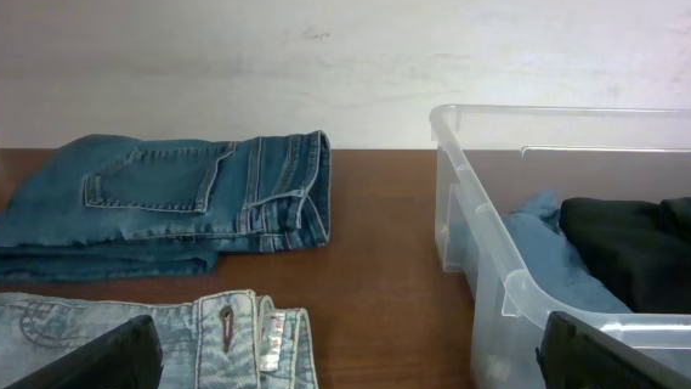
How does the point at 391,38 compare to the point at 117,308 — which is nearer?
the point at 117,308

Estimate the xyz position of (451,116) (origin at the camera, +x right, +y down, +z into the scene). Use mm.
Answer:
(100, -74, 371)

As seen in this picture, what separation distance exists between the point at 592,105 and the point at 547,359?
627mm

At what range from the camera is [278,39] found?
1.809 ft

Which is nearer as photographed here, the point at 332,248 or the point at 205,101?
the point at 332,248

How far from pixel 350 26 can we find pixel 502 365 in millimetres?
470

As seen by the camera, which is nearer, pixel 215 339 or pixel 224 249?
pixel 215 339

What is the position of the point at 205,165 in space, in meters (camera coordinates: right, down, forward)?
(-0.161, -0.033, 0.460)

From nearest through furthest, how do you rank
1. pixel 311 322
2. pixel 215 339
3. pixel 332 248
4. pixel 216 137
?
pixel 215 339 < pixel 311 322 < pixel 332 248 < pixel 216 137

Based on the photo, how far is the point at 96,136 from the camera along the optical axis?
1.717 feet

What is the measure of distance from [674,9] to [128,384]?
2.401ft

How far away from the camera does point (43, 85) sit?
58.6cm

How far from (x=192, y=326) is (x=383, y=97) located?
0.430 metres

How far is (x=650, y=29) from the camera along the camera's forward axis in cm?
54.2

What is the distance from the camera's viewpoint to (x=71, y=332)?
273mm

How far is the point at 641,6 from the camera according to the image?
1.729ft

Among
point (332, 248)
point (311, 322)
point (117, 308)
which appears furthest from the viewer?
point (332, 248)

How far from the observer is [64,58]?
0.568 metres

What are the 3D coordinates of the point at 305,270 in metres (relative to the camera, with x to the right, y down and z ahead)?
(-0.038, 0.072, 0.374)

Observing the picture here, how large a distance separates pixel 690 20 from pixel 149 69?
0.768 meters

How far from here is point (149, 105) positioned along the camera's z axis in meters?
0.598

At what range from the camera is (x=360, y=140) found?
0.623m

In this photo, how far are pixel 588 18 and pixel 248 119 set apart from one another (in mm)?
508
